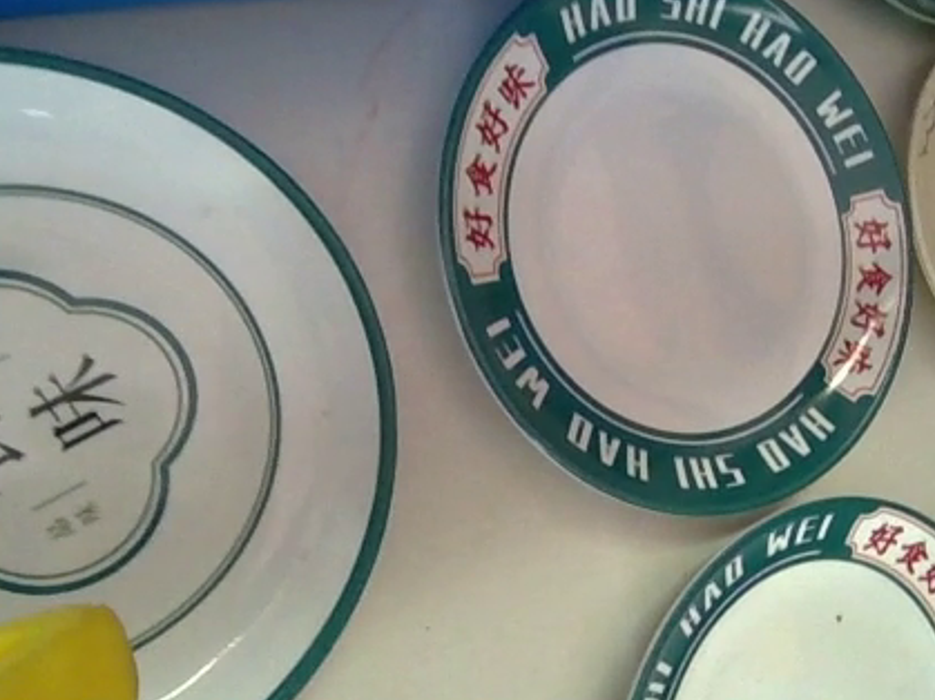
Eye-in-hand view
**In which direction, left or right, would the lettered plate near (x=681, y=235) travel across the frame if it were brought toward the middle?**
left

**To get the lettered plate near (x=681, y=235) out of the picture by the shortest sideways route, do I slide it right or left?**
right

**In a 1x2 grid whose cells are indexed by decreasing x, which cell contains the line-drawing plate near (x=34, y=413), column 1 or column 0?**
column 1

